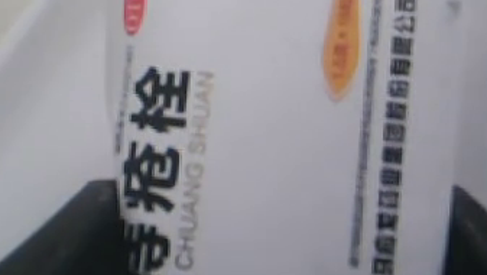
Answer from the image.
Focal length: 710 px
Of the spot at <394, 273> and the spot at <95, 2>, the spot at <95, 2> is lower.
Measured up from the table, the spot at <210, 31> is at 3 inches.
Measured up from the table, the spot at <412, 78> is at 3 inches.
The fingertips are 2 inches off the table.
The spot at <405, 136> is 3 inches above the table.
